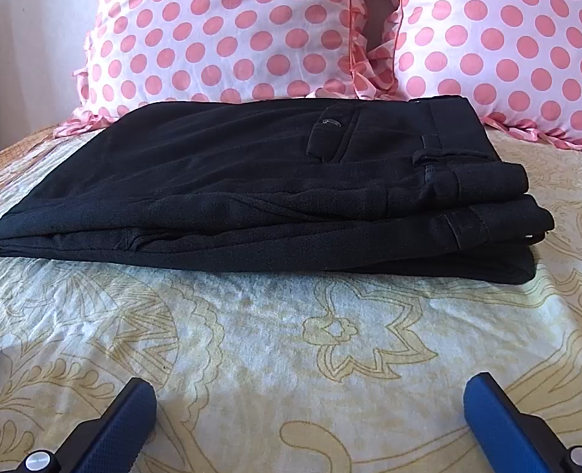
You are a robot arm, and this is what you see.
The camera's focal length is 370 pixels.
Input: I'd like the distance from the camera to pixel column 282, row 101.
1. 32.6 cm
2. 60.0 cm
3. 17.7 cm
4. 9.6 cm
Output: 1. 32.6 cm
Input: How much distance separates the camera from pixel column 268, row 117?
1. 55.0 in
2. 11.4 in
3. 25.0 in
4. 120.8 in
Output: 2. 11.4 in
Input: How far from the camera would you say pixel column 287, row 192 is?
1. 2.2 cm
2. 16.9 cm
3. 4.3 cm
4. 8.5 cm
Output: 2. 16.9 cm
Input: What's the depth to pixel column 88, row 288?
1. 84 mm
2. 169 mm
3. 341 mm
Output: 2. 169 mm
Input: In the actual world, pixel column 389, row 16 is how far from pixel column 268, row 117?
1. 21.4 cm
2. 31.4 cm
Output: 2. 31.4 cm
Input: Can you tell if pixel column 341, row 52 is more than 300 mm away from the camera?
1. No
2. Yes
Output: 2. Yes
